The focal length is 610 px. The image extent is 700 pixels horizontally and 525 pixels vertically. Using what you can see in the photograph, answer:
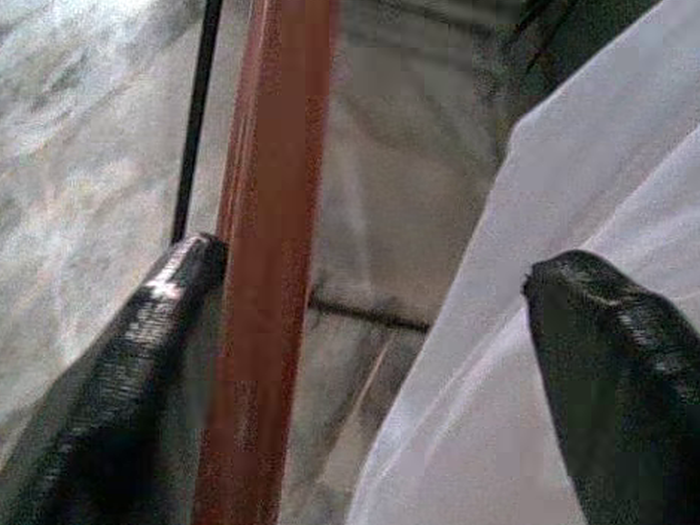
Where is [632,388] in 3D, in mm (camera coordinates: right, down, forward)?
(32, 15, 71)

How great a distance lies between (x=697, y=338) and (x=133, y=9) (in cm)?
120.7

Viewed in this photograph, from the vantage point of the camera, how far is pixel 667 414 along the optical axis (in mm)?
66

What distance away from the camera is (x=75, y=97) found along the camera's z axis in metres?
0.952

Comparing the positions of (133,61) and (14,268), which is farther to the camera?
(133,61)

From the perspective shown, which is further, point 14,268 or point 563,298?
point 14,268

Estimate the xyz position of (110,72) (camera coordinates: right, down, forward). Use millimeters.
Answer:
(-401, -319, 999)

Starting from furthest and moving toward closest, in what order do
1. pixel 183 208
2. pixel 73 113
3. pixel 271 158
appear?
pixel 73 113
pixel 183 208
pixel 271 158

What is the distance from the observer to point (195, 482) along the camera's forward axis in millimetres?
80

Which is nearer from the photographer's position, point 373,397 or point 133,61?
point 373,397

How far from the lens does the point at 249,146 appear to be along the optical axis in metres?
0.100

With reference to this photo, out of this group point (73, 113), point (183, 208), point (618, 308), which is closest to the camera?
point (618, 308)

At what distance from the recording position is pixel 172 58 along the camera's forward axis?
1.052m

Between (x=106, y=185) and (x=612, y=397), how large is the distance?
90.8cm

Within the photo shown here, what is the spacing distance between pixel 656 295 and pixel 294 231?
0.051 m

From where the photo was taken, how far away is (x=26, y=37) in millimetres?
990

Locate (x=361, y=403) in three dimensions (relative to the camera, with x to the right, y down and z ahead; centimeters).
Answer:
(1.5, 18.9, 81.2)

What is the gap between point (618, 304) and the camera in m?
0.078

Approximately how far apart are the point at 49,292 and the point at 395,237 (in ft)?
1.658

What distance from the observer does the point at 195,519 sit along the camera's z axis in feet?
0.259

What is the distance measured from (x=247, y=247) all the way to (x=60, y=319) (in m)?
0.766

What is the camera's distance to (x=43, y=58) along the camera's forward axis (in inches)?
38.48
